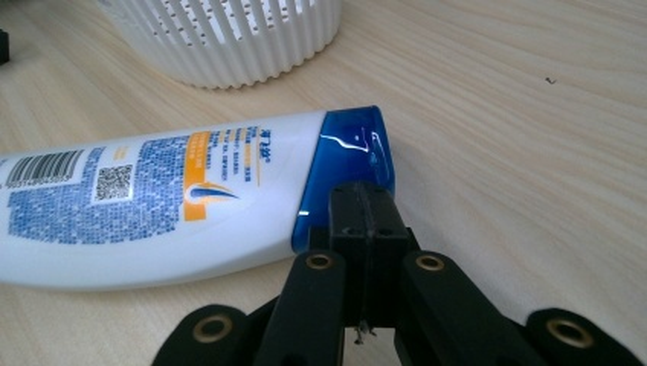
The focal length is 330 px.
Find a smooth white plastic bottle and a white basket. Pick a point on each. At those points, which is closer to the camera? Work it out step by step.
Smooth white plastic bottle: pixel (151, 209), depth ≈ 11.1 cm
White basket: pixel (222, 43), depth ≈ 15.4 cm
Depths: 11.1 < 15.4
Closer to the camera: smooth white plastic bottle
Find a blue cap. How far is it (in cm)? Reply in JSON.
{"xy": [351, 159], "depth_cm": 9.6}
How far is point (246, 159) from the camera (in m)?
0.116
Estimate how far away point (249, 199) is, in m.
0.112
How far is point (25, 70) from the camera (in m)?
0.216
